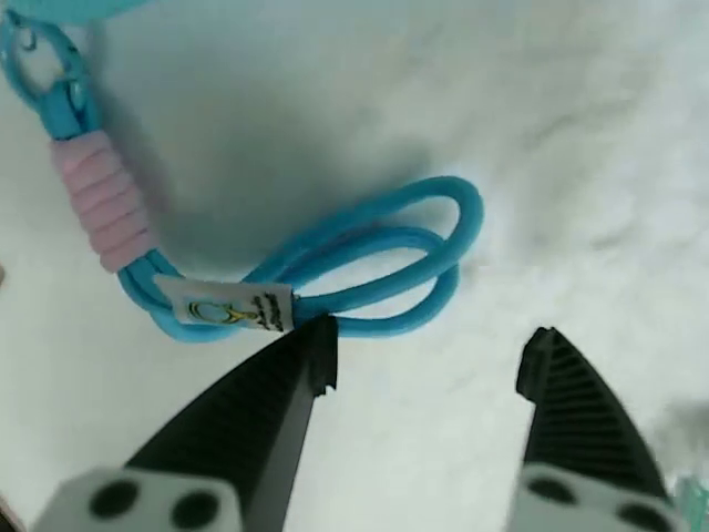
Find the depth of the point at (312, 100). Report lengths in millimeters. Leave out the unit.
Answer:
122
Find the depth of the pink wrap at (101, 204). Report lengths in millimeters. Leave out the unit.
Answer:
129
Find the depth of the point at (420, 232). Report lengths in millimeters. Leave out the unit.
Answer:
133
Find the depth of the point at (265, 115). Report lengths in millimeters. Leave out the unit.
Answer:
124
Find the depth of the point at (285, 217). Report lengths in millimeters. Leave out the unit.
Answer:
134
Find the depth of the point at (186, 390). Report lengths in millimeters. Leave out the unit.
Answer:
157
